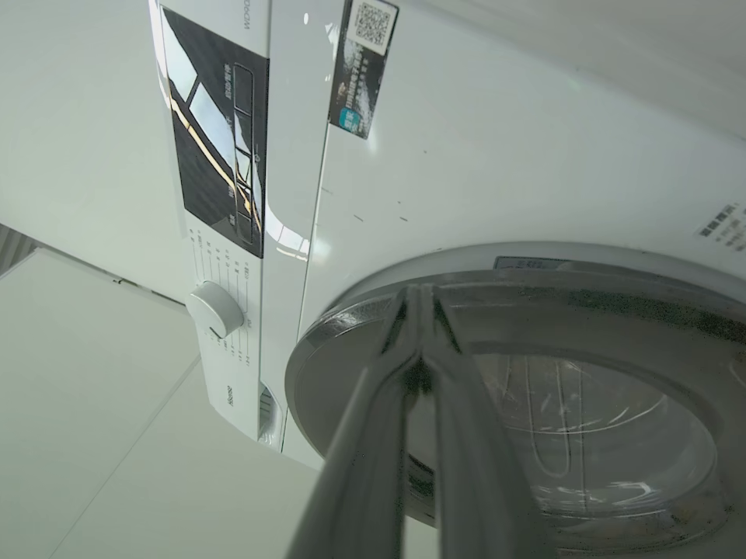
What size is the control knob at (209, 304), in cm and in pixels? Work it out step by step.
Physical span: about 5.4 cm
Edge pixels: (197, 287), (230, 333)
Span in the image = sqrt((230 - 197)^2 + (333 - 287)^2) = 57 px
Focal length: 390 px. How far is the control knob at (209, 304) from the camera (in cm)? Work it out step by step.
Distance from the camera = focal length * physical span / span in the image = 390 * 5.4 / 57 = 36.9 cm
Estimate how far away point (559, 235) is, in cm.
23.4
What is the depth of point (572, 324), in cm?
22.8
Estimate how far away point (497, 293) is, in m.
0.223
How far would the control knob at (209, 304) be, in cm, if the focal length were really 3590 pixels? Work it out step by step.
Distance from the camera = focal length * physical span / span in the image = 3590 * 5.4 / 57 = 340.1 cm
